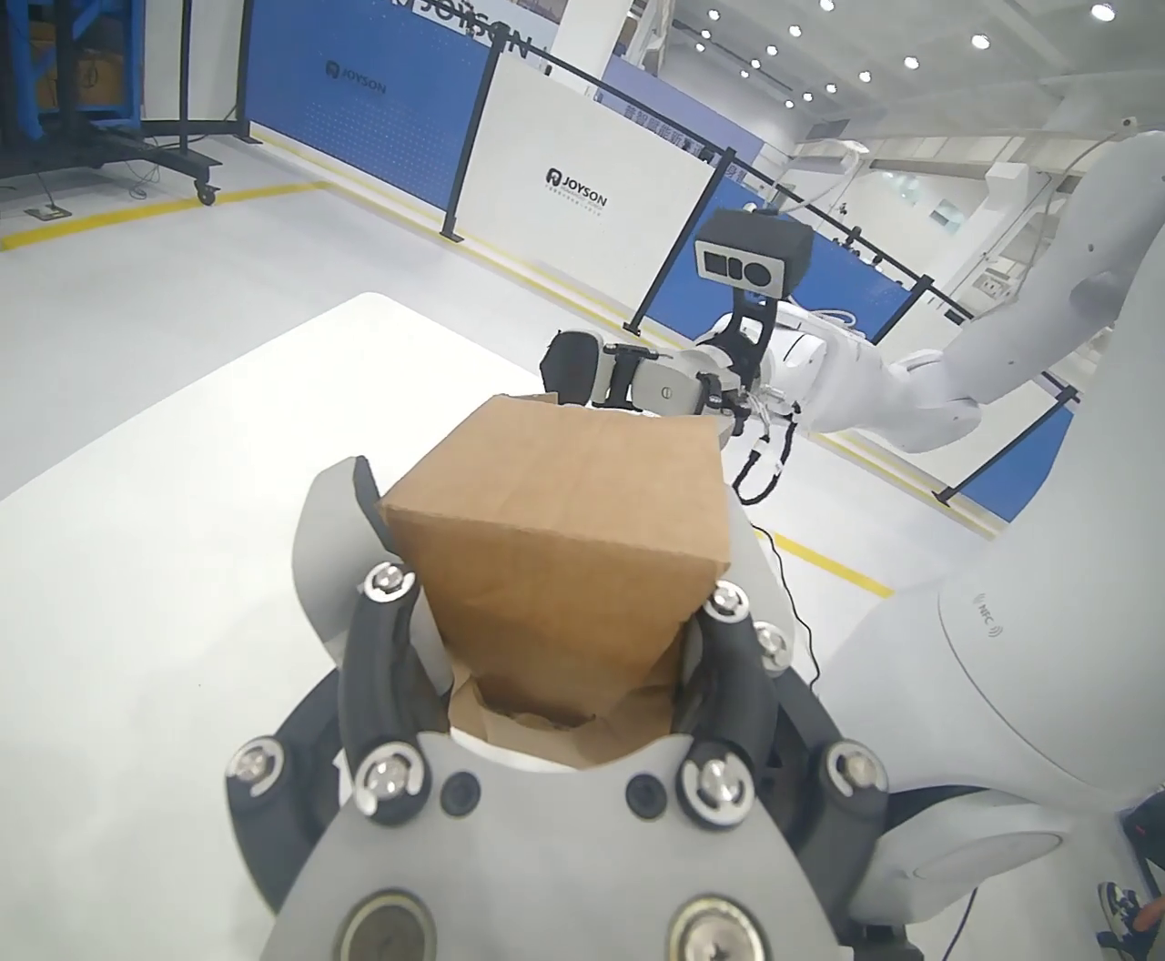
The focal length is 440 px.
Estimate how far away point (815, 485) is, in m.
2.527
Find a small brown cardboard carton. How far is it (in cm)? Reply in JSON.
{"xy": [564, 541], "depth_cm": 8.6}
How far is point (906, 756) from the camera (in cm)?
36.2
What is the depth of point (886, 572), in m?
2.146
